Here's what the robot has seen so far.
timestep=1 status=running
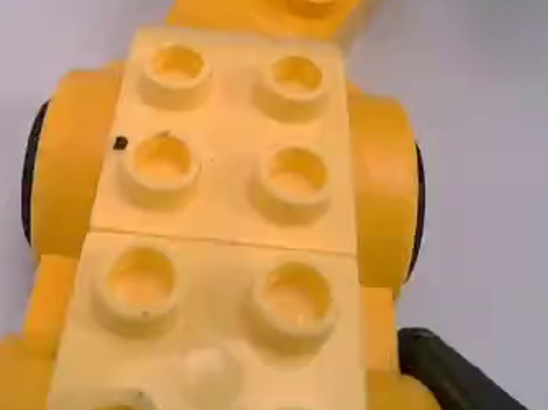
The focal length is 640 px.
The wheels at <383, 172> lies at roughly 9.1 cm from the camera.
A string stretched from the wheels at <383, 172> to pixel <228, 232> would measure 2.7 cm.
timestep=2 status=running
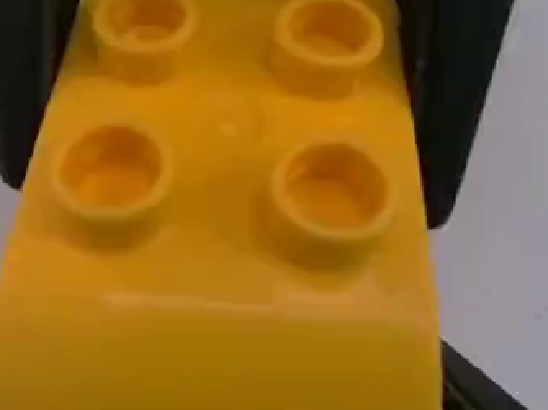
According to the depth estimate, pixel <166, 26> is 6.4 cm from the camera.
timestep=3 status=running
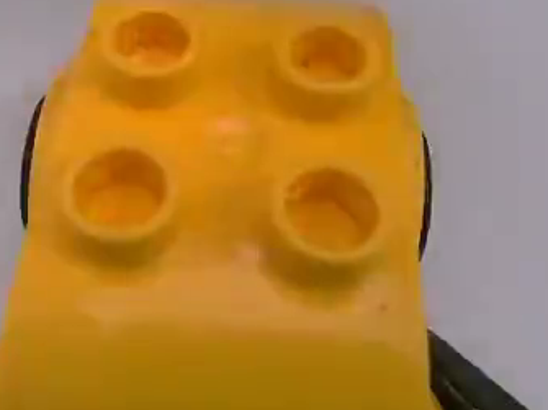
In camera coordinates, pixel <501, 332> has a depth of 11.4 cm.
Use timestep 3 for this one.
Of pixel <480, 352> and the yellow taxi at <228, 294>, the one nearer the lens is the yellow taxi at <228, 294>.
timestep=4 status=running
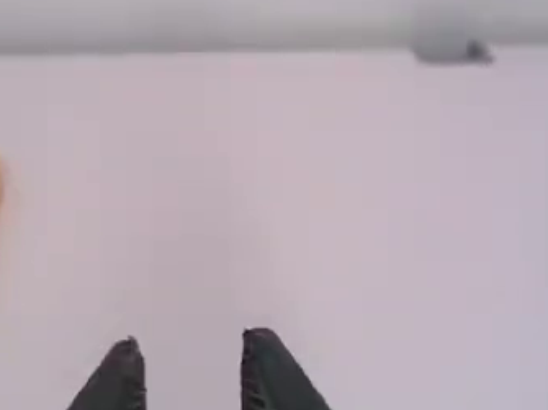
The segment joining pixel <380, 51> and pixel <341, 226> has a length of 24.3 cm.
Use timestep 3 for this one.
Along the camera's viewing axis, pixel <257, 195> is 6.1 cm out.
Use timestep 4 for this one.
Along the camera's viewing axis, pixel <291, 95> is 50.3 cm out.
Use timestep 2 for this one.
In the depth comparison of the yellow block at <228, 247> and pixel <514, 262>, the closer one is the yellow block at <228, 247>.
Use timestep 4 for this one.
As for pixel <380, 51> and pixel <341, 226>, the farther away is pixel <380, 51>.
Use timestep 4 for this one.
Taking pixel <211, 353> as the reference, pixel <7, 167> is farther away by 9.2 cm.
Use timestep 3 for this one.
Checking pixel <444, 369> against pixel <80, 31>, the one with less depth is pixel <444, 369>.
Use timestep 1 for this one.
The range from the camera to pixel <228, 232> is 7.5 cm.
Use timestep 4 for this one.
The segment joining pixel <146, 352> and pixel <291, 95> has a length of 26.0 cm.
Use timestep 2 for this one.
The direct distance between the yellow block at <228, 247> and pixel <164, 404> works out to 1.3 cm.
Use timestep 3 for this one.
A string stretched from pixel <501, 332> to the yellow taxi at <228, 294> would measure 7.1 cm.
